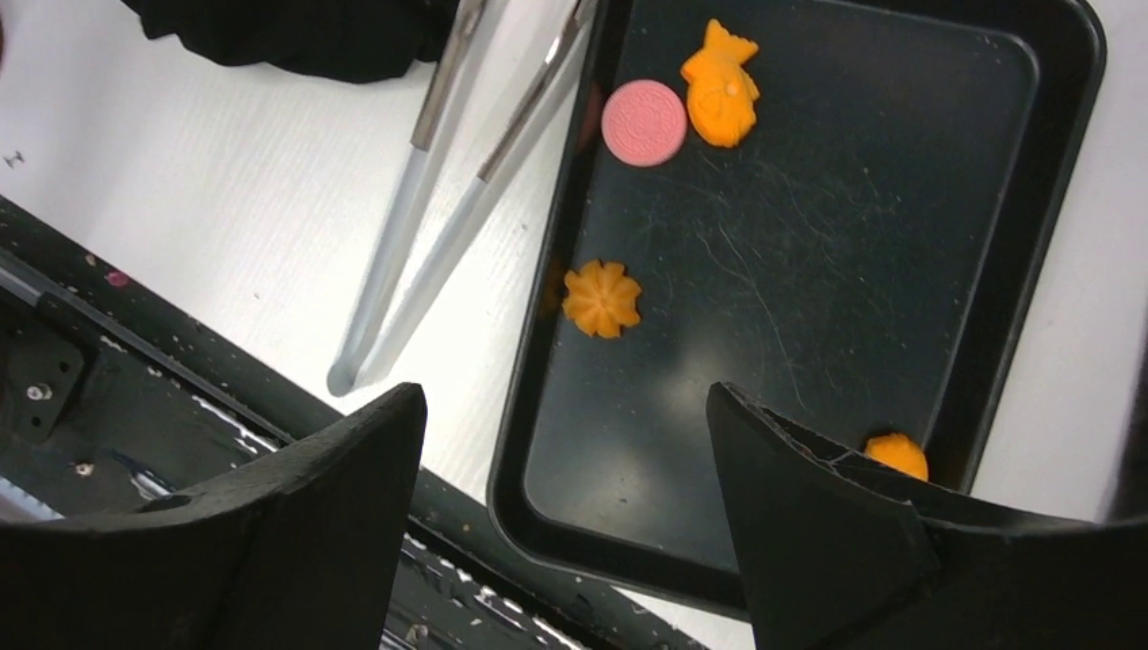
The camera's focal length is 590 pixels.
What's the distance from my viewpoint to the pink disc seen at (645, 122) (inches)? 12.3
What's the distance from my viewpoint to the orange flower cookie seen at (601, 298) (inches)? 12.4
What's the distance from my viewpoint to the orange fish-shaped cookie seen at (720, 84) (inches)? 11.7
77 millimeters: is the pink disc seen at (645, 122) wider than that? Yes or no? no
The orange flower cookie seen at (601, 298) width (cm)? 3.9
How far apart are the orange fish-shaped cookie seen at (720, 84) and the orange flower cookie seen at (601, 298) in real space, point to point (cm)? 12.5
